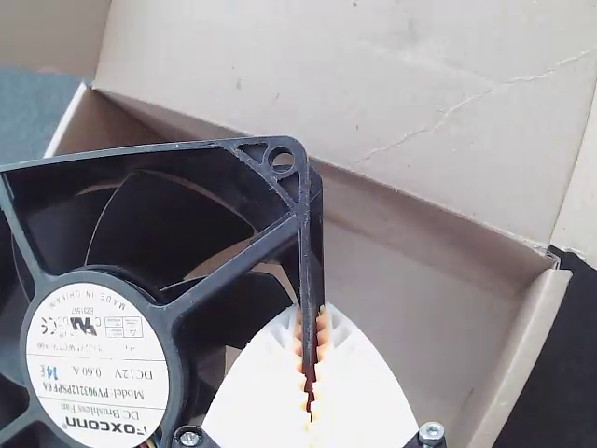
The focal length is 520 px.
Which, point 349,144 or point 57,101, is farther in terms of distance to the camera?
point 57,101

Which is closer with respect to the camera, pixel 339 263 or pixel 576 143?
pixel 576 143

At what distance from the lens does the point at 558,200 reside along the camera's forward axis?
0.115 meters

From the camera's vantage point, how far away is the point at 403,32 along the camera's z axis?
4.93 inches

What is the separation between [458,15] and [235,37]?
0.069 meters

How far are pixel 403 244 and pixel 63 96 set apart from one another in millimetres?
260

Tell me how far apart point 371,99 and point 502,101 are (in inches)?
1.41

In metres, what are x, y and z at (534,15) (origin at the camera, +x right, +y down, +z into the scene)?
(0.059, -0.056, 0.107)

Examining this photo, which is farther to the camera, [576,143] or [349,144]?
[349,144]

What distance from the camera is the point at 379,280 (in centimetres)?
21.8

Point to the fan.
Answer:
(159, 309)

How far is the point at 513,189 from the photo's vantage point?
12.0cm

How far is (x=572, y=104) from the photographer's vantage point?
0.108 metres

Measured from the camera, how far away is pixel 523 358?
11.3 cm

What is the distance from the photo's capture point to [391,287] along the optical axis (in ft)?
0.708

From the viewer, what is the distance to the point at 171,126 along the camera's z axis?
179 millimetres

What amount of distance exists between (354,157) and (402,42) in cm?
3.5

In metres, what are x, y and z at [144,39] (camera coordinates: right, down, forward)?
(-0.057, -0.069, 0.162)
